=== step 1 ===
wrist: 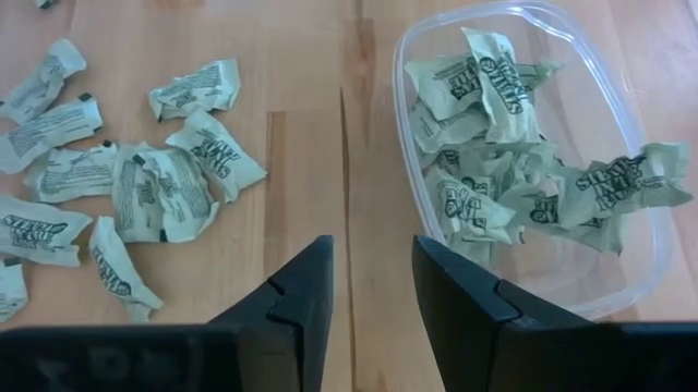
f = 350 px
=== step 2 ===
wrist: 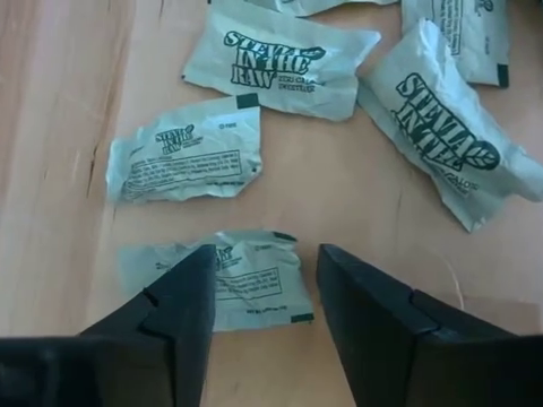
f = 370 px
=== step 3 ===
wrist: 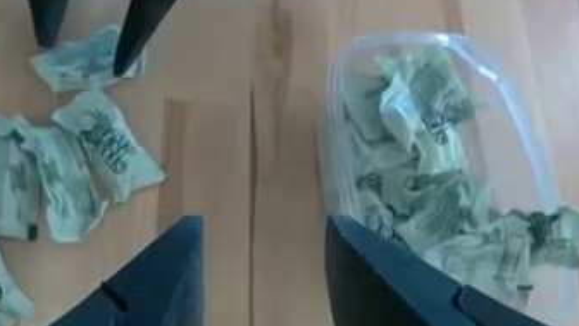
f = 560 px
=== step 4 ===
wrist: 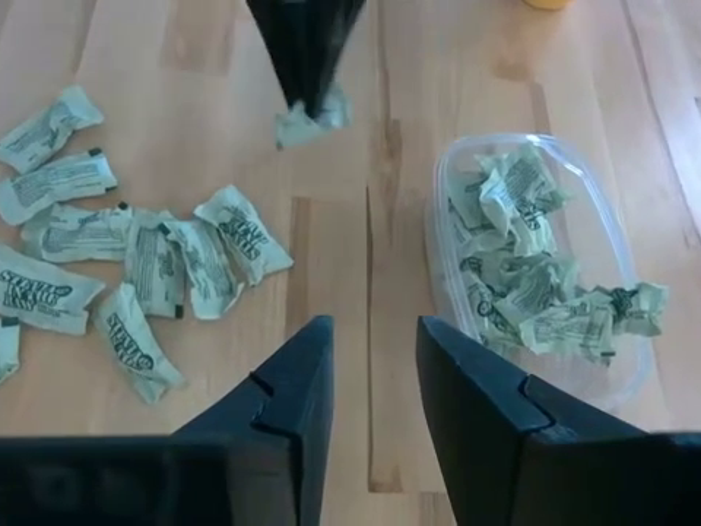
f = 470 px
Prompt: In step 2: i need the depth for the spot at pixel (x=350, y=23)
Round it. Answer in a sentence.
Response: I'd estimate 5 inches.

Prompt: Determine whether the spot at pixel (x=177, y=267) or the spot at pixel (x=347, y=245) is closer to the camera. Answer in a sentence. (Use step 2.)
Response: The spot at pixel (x=177, y=267) is closer to the camera.

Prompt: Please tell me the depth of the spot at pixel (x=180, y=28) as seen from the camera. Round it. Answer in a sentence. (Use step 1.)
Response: I'd estimate 9 inches.

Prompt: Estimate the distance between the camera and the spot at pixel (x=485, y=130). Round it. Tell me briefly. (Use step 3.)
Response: Looks like 13 inches.

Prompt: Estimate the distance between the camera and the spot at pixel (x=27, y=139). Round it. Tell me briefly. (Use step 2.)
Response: Approximately 5 inches.

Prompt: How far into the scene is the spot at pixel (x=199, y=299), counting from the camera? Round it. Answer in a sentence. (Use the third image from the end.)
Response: The depth is 3 inches.

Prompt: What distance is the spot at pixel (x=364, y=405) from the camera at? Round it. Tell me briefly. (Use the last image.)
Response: 9 inches, roughly.

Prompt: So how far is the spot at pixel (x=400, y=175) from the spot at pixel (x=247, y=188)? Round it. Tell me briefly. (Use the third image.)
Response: Best guess: 3 inches.

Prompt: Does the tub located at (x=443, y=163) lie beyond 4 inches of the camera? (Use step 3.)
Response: yes

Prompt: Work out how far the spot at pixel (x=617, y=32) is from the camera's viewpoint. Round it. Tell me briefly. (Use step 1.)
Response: Somewhere near 9 inches.

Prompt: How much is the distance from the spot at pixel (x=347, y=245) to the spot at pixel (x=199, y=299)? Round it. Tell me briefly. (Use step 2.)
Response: Roughly 2 inches.

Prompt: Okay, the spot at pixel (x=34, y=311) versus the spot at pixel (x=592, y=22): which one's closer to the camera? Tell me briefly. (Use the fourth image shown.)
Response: Closer: the spot at pixel (x=34, y=311)

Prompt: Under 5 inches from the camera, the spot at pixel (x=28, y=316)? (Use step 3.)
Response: no

